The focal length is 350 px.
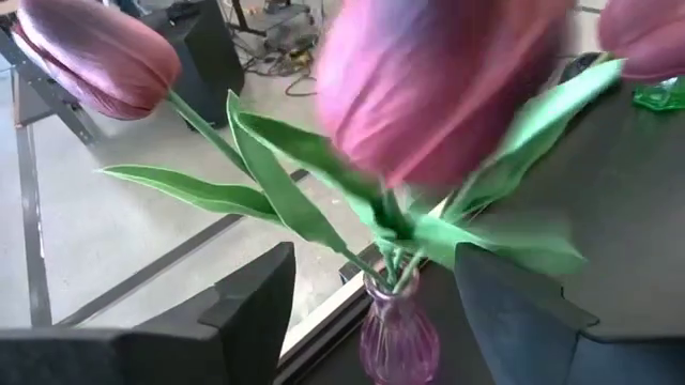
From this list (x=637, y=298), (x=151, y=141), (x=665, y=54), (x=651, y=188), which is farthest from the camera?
(x=151, y=141)

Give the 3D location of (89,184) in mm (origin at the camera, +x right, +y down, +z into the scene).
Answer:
(-1467, -64, 1965)

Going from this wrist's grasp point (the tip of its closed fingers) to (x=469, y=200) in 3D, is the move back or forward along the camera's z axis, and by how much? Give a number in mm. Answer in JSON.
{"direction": "forward", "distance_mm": 52}

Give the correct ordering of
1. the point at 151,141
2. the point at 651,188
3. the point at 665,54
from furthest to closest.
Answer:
the point at 151,141 > the point at 651,188 > the point at 665,54

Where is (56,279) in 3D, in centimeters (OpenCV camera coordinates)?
(-128.6, 37.4, 152.4)

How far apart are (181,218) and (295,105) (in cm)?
98.7

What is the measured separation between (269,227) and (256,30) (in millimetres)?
2004

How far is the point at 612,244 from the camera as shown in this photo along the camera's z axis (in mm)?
355

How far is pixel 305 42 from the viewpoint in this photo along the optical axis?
9.087 ft

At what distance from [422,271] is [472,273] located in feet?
0.944

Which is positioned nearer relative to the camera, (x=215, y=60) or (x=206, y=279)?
(x=206, y=279)

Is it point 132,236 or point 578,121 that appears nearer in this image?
point 578,121

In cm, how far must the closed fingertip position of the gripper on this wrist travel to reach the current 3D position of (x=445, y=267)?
28.1

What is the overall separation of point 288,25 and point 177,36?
4.973 ft

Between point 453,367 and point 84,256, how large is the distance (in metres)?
1.845

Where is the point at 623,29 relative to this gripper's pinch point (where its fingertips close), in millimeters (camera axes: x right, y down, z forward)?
(92, -80, 16)

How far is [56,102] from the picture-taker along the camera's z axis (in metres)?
2.067

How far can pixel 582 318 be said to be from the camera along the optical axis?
60 millimetres

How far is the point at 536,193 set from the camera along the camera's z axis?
1.369 ft

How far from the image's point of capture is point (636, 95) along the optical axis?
494mm

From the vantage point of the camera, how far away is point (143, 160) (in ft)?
6.693

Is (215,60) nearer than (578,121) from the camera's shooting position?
No

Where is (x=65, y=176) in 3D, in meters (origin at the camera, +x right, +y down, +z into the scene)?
(-1.670, -0.112, 2.047)

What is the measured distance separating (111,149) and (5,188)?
616mm

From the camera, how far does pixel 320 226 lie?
173 mm

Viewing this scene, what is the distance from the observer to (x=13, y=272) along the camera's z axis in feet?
5.215

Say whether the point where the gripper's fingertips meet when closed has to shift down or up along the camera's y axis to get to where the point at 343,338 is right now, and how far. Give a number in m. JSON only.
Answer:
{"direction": "down", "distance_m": 0.118}
